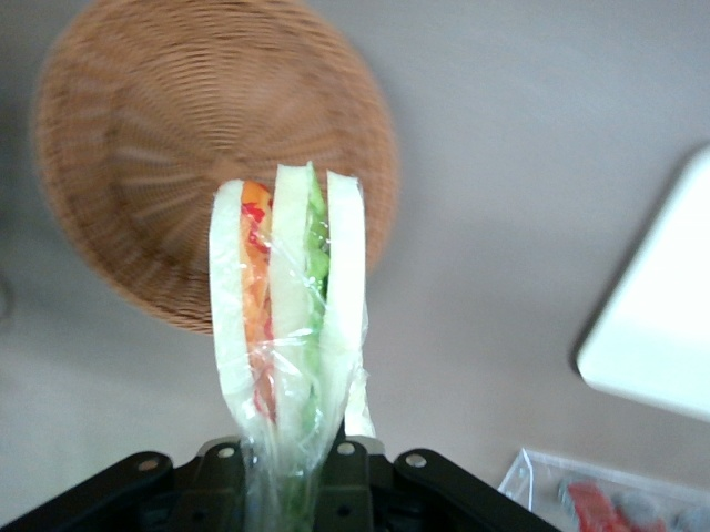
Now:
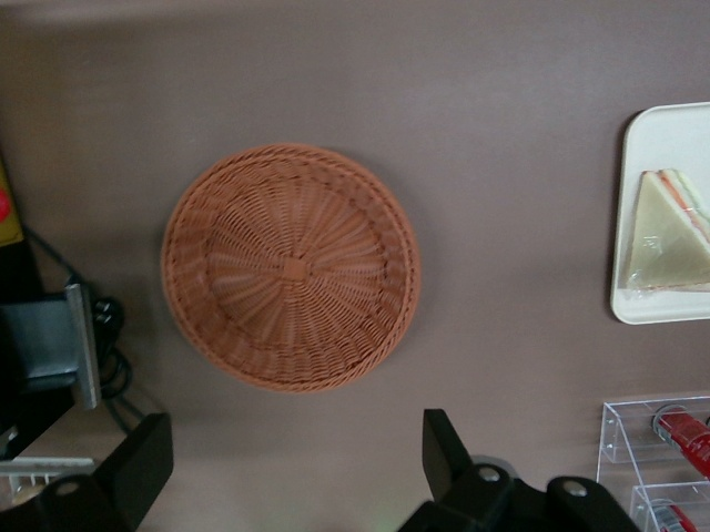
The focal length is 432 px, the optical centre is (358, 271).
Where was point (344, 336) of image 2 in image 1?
hidden
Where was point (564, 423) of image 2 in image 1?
[471, 456]
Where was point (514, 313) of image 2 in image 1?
[471, 324]
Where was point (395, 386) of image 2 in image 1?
hidden
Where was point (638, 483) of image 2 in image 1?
out of view
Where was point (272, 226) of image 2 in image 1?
[217, 105]
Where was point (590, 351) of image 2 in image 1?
[533, 394]
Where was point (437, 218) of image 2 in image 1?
[430, 180]
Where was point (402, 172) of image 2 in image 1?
[410, 102]
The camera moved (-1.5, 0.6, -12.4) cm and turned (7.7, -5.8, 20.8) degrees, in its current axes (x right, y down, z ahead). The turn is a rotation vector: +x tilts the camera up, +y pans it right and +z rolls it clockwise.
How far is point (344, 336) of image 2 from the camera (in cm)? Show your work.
Same point in image 1: hidden, so can't triangulate
Estimated depth ≈ 53.8 cm
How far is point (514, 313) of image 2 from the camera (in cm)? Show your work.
Same point in image 1: (471, 324)
Lens distortion: small
Without the rotation = (471, 324) rotated by (-7.7, 5.8, -20.8) degrees = (544, 331)
Disparity in x = 544 − 514 = 30 px
Pixels from centre = 544 − 358 = 186 px
Depth = (focal length × move right − pixels from centre × move ahead) / disparity = (432 × (-1.5) − 186 × (-12.4)) / 30 = (-648 − (-2306.4)) / 30 = 1658.4 / 30 = 55.3 cm
